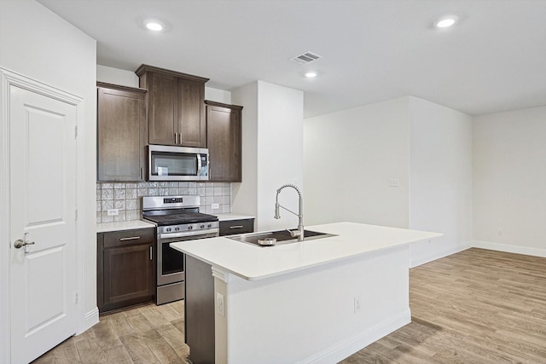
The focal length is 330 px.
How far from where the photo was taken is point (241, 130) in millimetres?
4629

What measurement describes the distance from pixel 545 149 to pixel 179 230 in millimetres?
6291

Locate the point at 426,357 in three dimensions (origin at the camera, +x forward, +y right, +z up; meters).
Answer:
(2.48, 1.16, -1.33)

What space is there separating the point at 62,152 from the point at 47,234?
0.68 m

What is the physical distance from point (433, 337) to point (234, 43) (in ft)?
10.5

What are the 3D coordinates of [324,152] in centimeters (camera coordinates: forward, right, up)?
(643, 101, 58)

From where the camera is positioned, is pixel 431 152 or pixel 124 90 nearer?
pixel 124 90

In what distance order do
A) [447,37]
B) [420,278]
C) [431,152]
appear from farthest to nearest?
[431,152] → [420,278] → [447,37]

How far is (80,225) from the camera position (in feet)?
9.53

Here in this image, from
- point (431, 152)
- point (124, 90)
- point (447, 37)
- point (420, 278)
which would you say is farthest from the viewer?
point (431, 152)

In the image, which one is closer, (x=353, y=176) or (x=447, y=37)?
(x=447, y=37)

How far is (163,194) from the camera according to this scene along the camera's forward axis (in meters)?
4.17

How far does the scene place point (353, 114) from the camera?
5.86 meters

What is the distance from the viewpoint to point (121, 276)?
3.31 metres

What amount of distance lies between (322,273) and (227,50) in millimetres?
2372

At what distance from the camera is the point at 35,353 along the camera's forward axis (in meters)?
2.43

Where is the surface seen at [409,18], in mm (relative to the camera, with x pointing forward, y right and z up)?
(2664, 1109, 1326)

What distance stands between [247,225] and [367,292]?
1.98 m

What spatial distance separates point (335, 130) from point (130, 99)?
377 cm

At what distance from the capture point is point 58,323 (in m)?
2.66

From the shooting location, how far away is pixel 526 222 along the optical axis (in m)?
6.01

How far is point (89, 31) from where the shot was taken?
2.92 m

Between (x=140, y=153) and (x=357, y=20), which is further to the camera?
(x=140, y=153)
